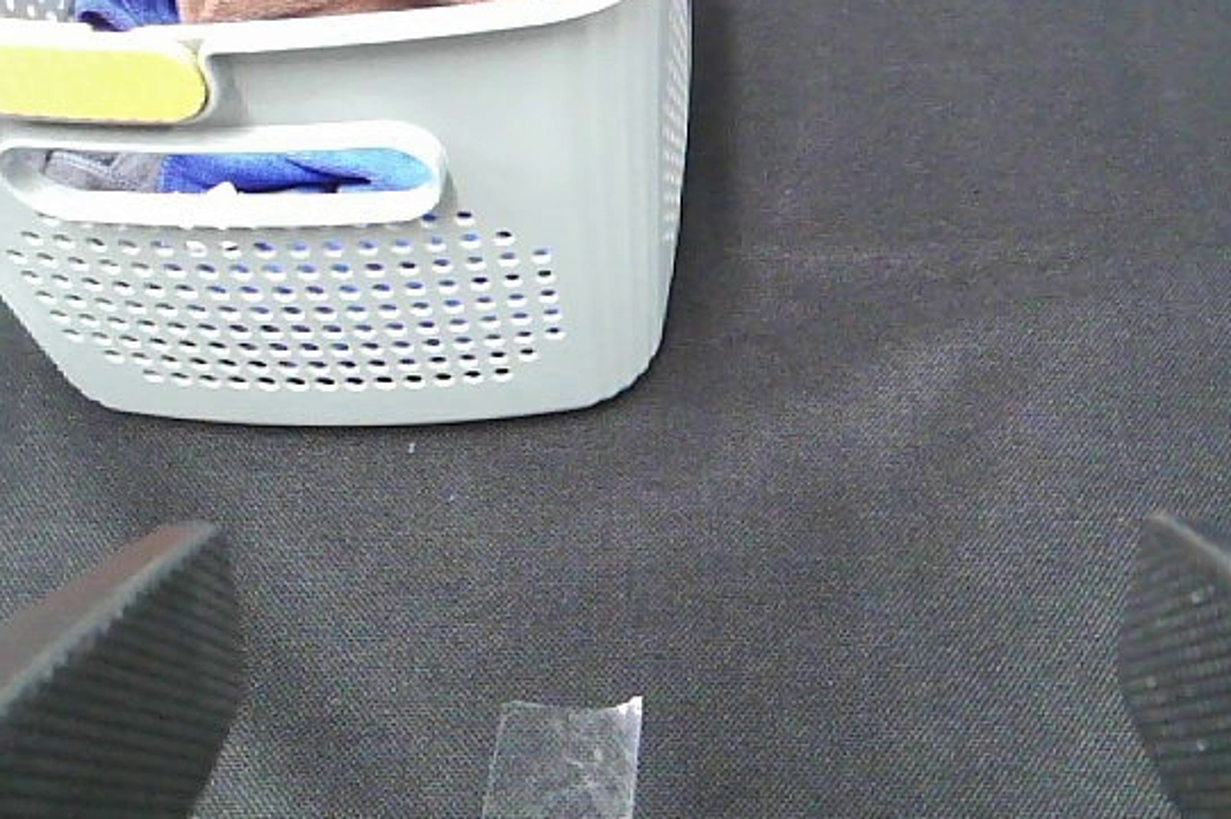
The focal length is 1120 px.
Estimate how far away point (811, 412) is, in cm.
43.0
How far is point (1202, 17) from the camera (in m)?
0.58
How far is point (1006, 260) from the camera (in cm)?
47.9
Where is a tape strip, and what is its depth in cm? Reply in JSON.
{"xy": [567, 795], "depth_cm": 34.1}
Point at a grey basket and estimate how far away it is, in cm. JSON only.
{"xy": [349, 296], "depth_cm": 35.6}
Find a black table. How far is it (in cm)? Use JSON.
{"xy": [1052, 151], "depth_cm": 52.2}
